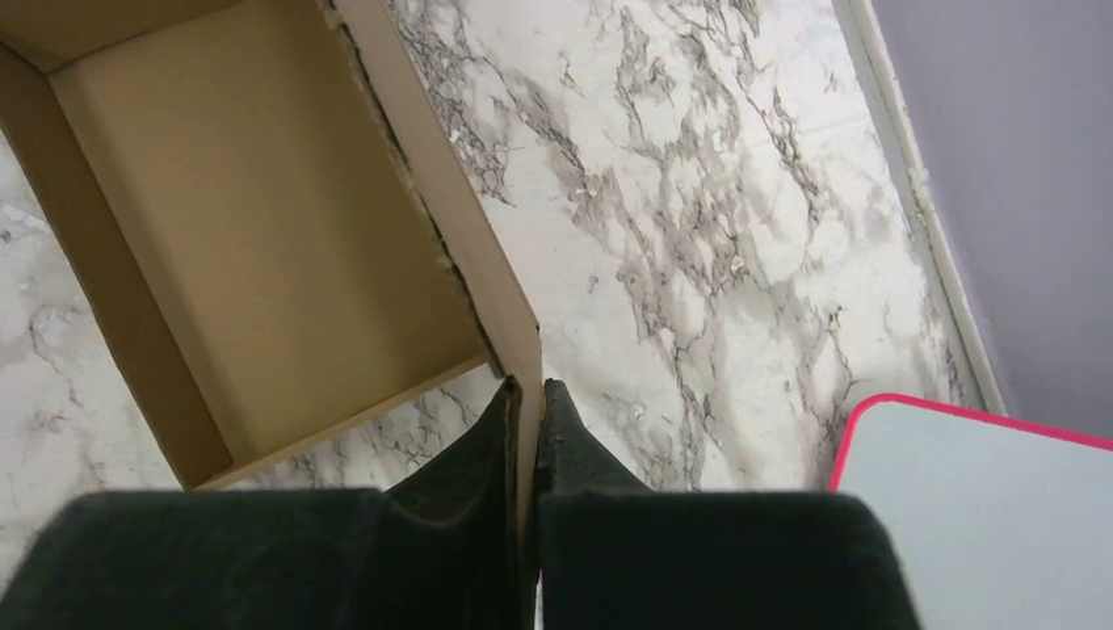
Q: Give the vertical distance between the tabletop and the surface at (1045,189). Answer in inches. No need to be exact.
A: 3 inches.
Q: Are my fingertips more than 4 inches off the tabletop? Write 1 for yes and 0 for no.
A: 1.
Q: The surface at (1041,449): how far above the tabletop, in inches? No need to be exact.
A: 4 inches.
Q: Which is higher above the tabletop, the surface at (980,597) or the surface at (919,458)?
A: The surface at (980,597).
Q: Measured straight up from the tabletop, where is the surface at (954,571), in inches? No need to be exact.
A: 3 inches.
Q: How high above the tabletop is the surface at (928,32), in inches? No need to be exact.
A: 1 inch.
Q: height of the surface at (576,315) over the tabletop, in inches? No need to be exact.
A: 0 inches.
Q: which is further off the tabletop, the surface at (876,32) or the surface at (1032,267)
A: The surface at (1032,267).
